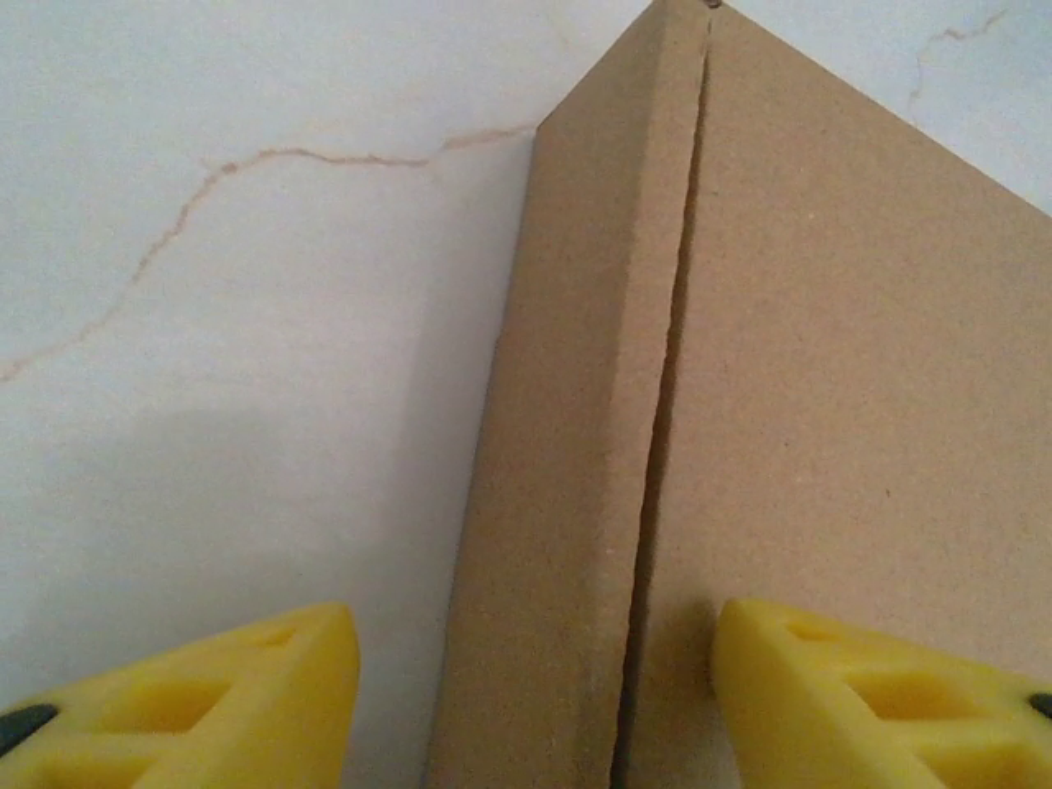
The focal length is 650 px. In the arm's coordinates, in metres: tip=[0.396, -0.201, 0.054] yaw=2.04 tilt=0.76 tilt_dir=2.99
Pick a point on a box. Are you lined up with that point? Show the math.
Box: at (821, 360)
Spot straight below the gripper: (537, 634)
Gap right in the picture ≈ 0.049 m
Gap up in the picture ≈ 0.042 m
Picture right, in the arm's axes = (cos(yaw), sin(yaw)) = (cos(2.04), sin(2.04)) = (-0.452, 0.892)
Picture up, in the arm's axes = (-sin(yaw), cos(yaw)) = (-0.892, -0.452)
Move = gap right × picture right + gap up × picture up = 0.049 × (-0.452, 0.892) + 0.042 × (-0.892, -0.452) = (-0.060, 0.025) m
Goal = tip + move = (0.396, -0.201) + (-0.060, 0.025) = (0.336, -0.176) m
Length of the move = √((-0.060)² + 0.025²) = 0.065 m
Lined up (within 0.02 m)? 0.065 ≥ 0.02, so no
